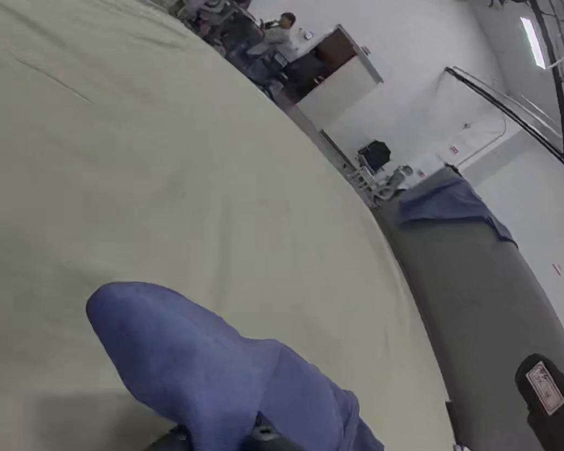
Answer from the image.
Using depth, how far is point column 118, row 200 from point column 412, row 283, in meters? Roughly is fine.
1.31
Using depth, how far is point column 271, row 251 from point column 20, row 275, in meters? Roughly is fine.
0.30
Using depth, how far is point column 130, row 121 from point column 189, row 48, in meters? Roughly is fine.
0.60
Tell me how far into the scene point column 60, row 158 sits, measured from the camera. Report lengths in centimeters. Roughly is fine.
20
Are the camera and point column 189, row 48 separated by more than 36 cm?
yes
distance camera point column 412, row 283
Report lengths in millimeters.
1292
